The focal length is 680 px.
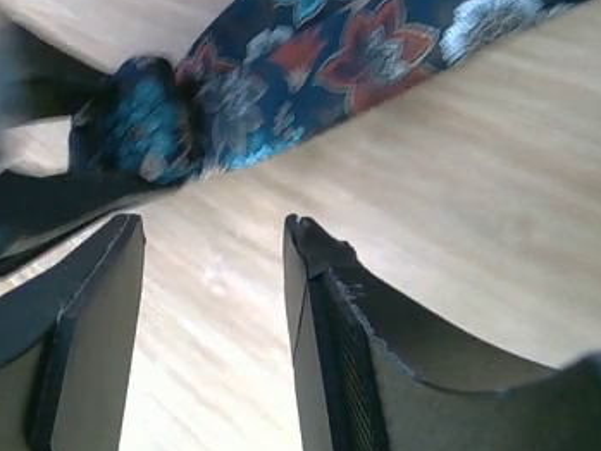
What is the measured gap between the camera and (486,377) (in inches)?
2.77

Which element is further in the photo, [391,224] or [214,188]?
[214,188]

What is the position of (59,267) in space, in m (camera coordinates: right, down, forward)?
(-0.039, 0.007, 0.106)

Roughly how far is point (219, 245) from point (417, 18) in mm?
113

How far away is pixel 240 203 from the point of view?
0.243m

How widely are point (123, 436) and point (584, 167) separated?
21.1 cm

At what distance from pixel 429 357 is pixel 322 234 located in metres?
0.055

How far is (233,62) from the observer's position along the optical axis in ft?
0.735

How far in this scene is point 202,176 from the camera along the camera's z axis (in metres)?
0.240

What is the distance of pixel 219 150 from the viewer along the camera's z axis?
0.227 meters

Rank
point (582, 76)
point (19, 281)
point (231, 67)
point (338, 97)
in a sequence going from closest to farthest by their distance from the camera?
point (582, 76) < point (338, 97) < point (231, 67) < point (19, 281)

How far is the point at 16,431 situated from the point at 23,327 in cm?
2.5

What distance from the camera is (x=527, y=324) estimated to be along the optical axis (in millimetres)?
190

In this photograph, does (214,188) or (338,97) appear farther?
(214,188)

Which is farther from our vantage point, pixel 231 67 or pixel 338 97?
pixel 231 67

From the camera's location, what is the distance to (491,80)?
0.189m

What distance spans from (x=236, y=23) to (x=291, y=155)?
4.9 centimetres

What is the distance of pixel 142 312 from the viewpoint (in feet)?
0.909

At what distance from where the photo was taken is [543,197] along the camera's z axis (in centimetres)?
18.4

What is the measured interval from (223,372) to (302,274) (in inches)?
5.46

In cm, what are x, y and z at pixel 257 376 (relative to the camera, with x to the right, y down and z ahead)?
(-1.6, 5.3, 24.4)

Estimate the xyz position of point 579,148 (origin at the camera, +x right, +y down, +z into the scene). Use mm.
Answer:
(70, -20, 178)

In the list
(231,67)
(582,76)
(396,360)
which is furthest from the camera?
(231,67)
